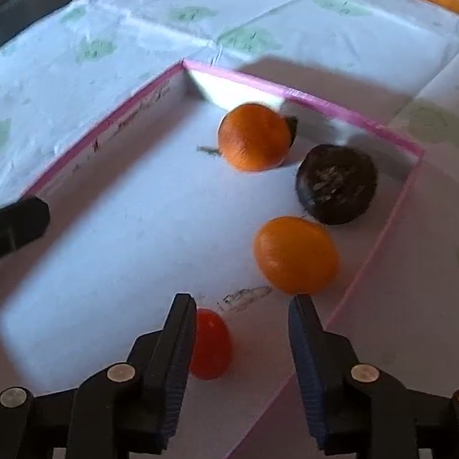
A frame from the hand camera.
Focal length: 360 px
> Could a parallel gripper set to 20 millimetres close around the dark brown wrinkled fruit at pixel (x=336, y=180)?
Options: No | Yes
No
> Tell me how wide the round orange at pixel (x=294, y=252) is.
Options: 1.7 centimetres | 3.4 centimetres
3.4 centimetres
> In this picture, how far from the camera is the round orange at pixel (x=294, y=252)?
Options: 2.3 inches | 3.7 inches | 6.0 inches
6.0 inches
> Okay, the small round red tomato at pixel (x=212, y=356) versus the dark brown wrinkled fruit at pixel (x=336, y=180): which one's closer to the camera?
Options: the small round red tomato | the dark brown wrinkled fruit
the small round red tomato
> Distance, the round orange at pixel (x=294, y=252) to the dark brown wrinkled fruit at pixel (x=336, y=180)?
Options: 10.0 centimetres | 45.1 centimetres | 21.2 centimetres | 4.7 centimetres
4.7 centimetres
